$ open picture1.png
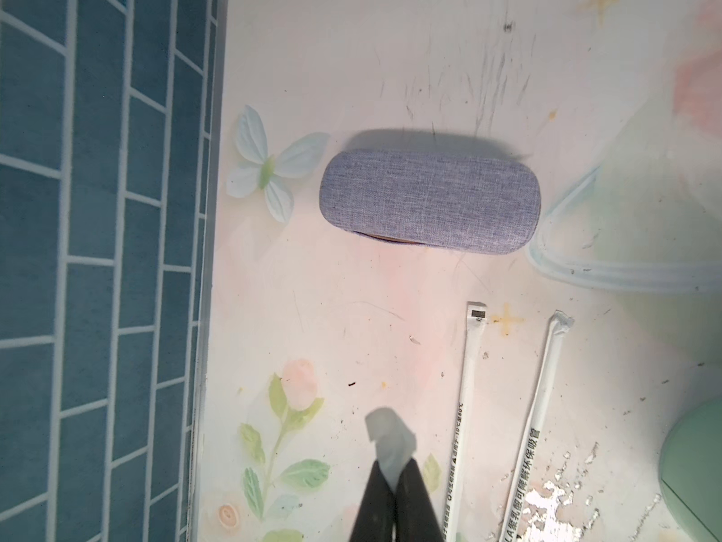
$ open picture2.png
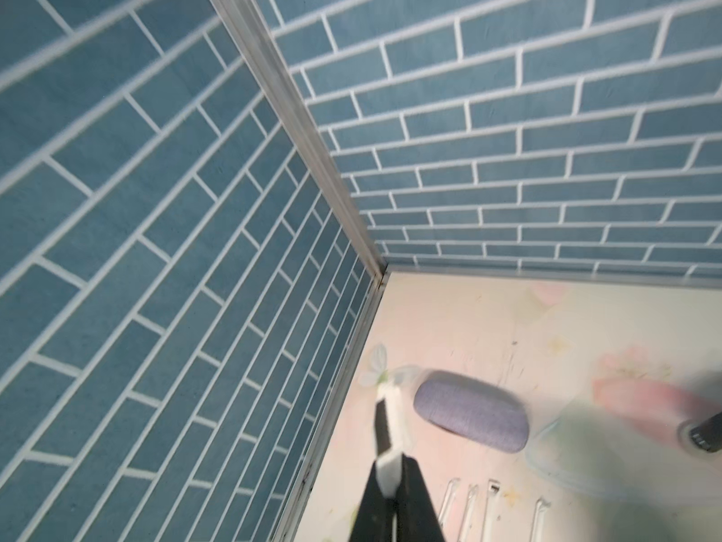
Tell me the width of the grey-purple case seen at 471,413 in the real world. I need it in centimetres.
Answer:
About 9.1 cm across.
